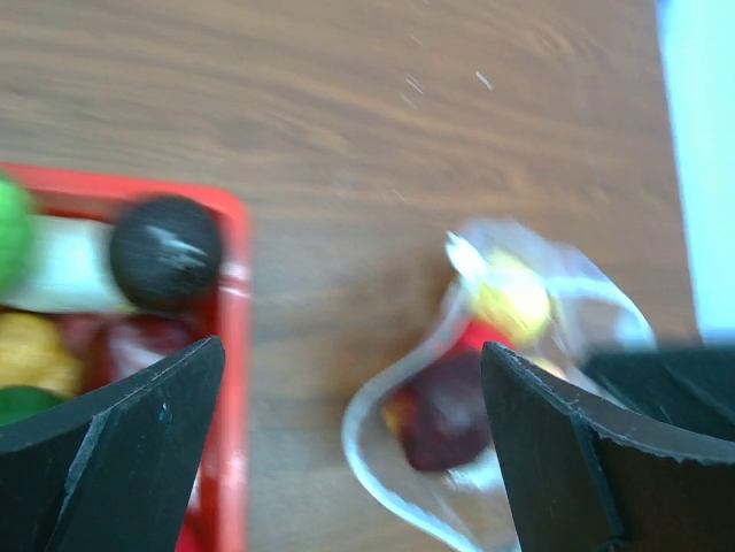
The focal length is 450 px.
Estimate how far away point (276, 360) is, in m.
0.349
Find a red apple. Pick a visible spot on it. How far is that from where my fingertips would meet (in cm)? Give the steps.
Where the fingertips would meet: at (350, 353), depth ≈ 14.8 cm
Red apple: at (438, 416), depth ≈ 27.2 cm
Ahead = object depth - fingertip depth = 27.2 - 14.8 = 12.4 cm
Right of the fingertips ≈ 4.7 cm
Down from the fingertips ≈ 5.9 cm
Total distance = √(ahead² + right² + down²) = √(12.4² + 4.7² + 5.9²) = 14.5 cm
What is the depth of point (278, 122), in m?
0.377
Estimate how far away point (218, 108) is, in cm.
35.6
